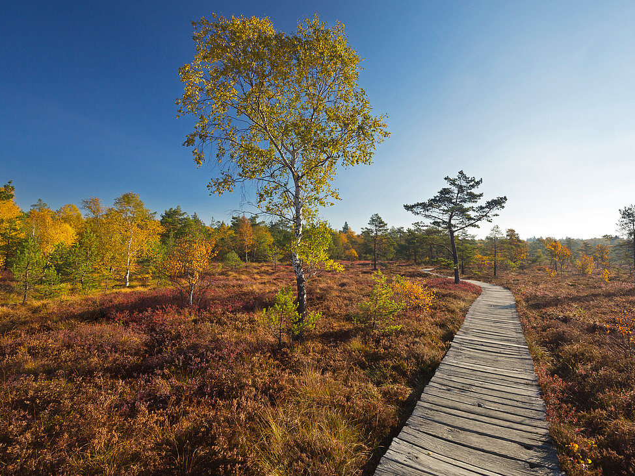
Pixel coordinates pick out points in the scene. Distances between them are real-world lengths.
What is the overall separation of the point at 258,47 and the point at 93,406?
9.78 metres

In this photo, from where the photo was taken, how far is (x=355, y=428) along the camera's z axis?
3.98 m

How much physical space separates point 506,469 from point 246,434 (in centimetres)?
396

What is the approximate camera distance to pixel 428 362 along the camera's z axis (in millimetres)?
6258

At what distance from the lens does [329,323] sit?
8950mm

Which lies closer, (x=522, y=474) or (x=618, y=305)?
(x=522, y=474)

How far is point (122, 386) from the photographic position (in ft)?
15.3

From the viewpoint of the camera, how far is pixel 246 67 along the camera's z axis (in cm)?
722

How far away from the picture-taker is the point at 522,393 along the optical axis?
475 cm

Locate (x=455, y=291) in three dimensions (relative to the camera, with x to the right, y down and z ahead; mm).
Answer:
(9716, 3800, 15313)

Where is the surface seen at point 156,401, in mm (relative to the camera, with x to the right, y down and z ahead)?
(-3129, 3208, 4391)

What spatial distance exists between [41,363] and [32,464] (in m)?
3.83

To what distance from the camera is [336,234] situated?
6236 centimetres

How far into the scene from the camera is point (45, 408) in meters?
3.86

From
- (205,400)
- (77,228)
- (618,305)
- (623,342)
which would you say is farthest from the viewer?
(77,228)

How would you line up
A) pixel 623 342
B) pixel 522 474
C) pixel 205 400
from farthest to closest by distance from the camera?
pixel 623 342 > pixel 205 400 > pixel 522 474

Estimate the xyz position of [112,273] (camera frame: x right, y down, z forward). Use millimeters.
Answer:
(-18745, 3298, 20706)

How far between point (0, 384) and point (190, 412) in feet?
12.2

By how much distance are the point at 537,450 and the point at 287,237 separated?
39484mm

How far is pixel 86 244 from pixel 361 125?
27308mm

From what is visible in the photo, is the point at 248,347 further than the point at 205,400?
Yes

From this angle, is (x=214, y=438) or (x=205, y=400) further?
(x=205, y=400)

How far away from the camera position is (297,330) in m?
6.81
